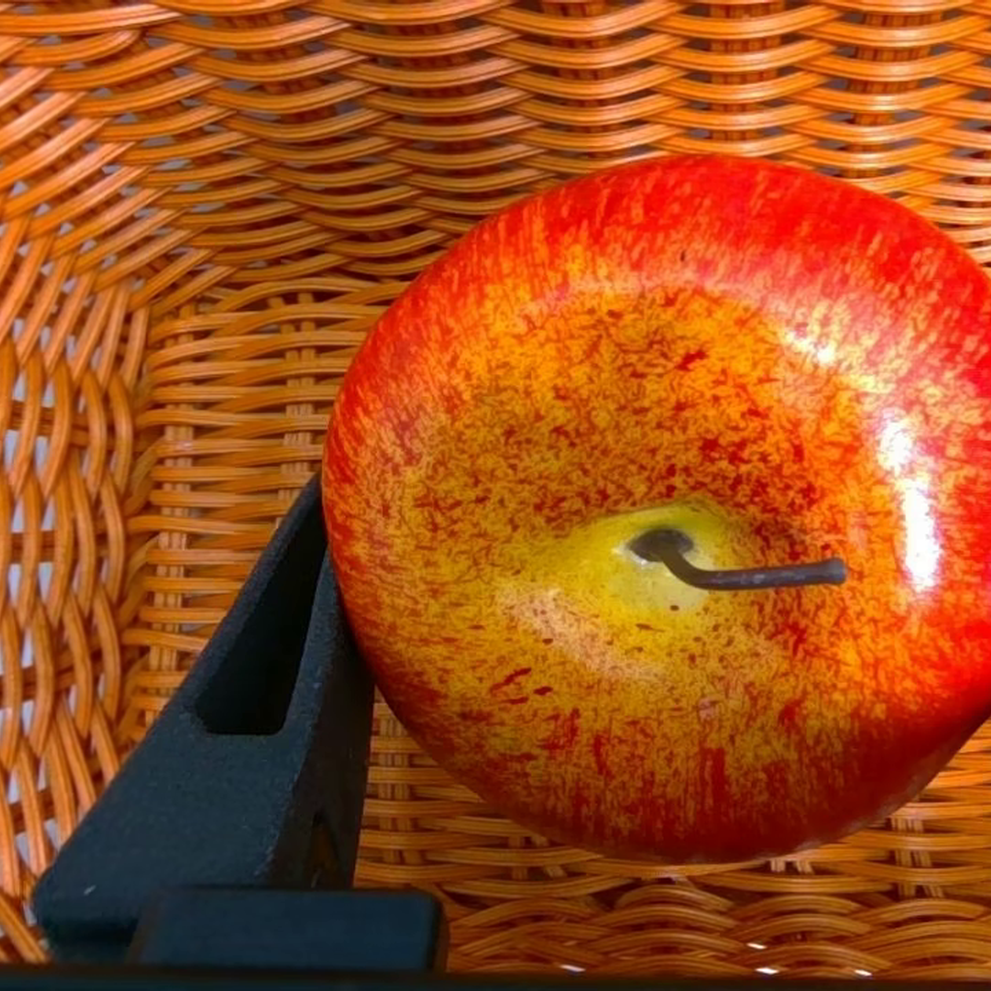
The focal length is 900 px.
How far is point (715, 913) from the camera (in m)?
0.16
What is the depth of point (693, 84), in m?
0.14
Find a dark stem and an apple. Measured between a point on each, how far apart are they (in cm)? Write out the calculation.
Dark stem: at (662, 545), depth: about 8.1 cm
Apple: at (705, 511), depth: about 8.0 cm
Gap in the image plane: about 0.5 cm
Depth gap = 8.1 - 8.0 = 0.1 cm
Straight-line distance = sqrt(gap in the image plane^2 + depth gap^2) = sqrt(0.5^2 + 0.1^2) = 0.5 cm
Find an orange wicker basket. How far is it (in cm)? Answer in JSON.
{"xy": [81, 211], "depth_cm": 15.7}
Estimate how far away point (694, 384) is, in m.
0.08
